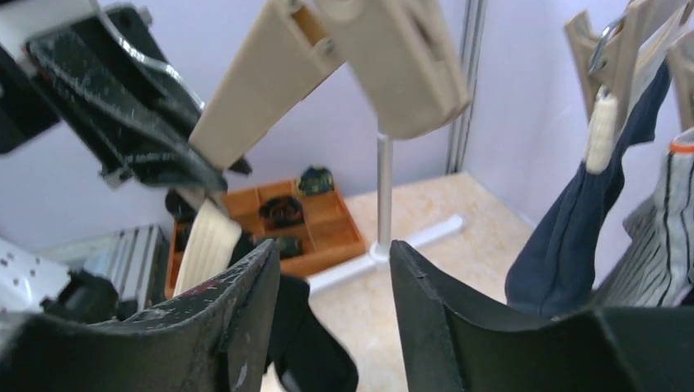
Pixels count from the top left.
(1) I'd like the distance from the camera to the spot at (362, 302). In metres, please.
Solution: Approximately 0.60 metres.
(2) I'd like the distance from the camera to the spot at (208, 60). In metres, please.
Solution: Approximately 0.64 metres.
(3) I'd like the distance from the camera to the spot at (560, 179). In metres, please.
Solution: Approximately 0.65 metres.
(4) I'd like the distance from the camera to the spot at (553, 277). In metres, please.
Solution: Approximately 0.21 metres.
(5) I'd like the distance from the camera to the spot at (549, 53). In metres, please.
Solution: Approximately 0.61 metres.
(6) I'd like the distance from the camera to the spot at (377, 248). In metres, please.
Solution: Approximately 0.65 metres.
